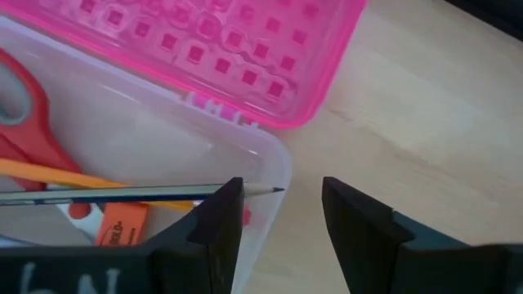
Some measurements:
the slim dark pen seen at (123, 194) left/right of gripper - left
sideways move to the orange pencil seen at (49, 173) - 11 centimeters to the left
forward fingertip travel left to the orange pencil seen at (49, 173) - 2 centimeters
